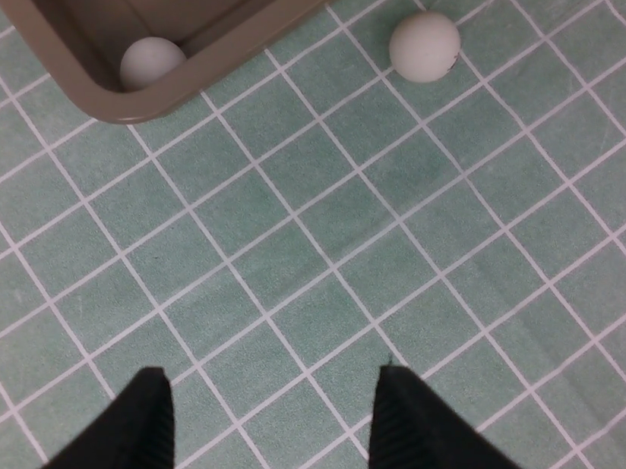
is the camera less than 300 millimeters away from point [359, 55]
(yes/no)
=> No
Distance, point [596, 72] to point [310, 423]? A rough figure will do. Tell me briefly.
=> Somewhere around 268 millimeters.
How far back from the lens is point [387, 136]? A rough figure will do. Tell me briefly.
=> 409 millimeters.
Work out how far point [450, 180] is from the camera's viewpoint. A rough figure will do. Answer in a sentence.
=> Its depth is about 406 millimeters.
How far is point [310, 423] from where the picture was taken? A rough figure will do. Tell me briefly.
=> Roughly 370 millimeters from the viewpoint.
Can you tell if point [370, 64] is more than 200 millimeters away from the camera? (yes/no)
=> Yes
